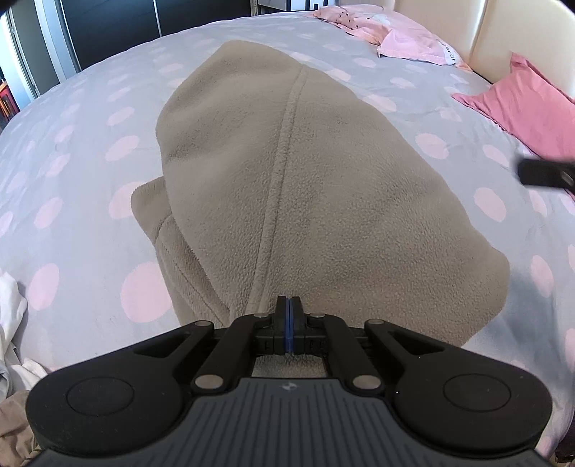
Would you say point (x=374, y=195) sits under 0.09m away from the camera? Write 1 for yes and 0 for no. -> 0
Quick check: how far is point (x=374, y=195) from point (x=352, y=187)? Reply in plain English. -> 0.013m or so.
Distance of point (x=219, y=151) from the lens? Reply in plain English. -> Its depth is about 0.172m.
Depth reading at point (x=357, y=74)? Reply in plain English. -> Close to 0.560m.
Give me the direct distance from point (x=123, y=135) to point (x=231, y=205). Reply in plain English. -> About 0.424m, straight-line.
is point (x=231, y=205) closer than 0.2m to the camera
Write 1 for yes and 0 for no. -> 1
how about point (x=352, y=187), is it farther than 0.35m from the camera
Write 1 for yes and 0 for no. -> 0
